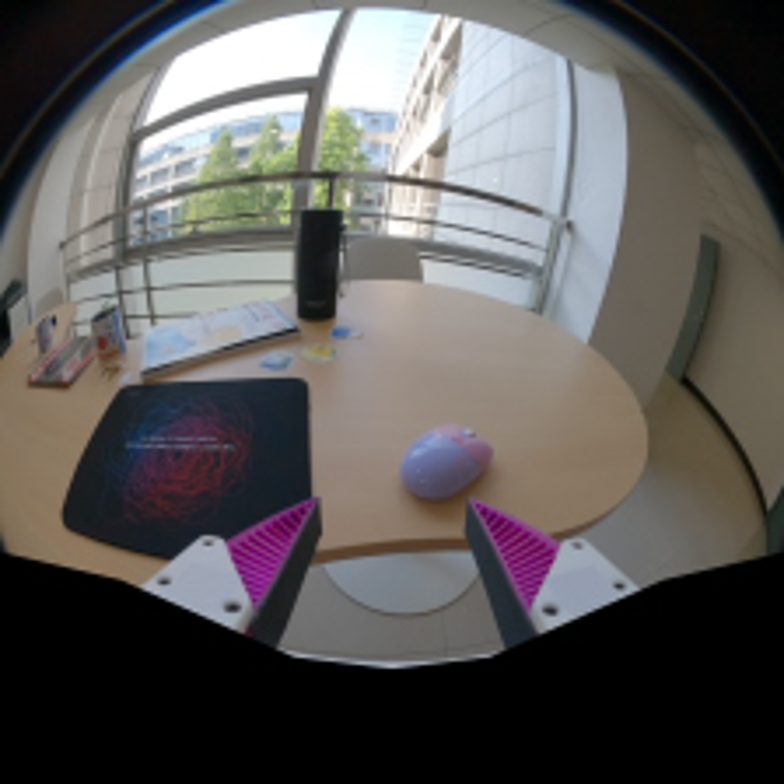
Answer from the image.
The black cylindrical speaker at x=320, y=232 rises 7 inches from the table.
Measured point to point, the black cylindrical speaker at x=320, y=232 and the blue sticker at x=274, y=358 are 9 inches apart.
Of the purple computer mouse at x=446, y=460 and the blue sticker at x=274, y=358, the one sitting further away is the blue sticker.
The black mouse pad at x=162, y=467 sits 9 inches from the camera.
